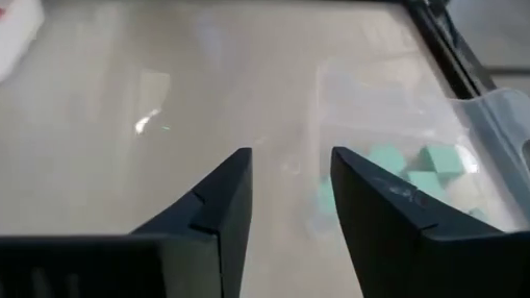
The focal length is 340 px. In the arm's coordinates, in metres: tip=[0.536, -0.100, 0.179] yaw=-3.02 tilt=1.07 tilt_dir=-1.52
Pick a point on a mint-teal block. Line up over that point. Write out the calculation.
Mint-teal block: at (428, 181)
Spot straight below the gripper: (250, 291)
Gap right in the image ≈ 0.159 m
Gap up in the image ≈ 0.091 m
Image right, in the arm's axes = (cos(yaw), sin(yaw)) = (cos(-3.02), sin(-3.02)) = (-0.993, -0.121)
Image up, in the arm's axes = (-sin(yaw), cos(yaw)) = (0.121, -0.993)
Move = gap right * image right + gap up * image up = 0.159 * (-0.993, -0.121) + 0.091 * (0.121, -0.993) = (-0.147, -0.110) m
Goal = tip + move = (0.536, -0.100) + (-0.147, -0.110) = (0.389, -0.210) m
Distance to move = sqrt((-0.147)^2 + (-0.110)^2) = 0.184 m
Lined up before moving (within 0.02 m)? 0.184 >= 0.02, so no
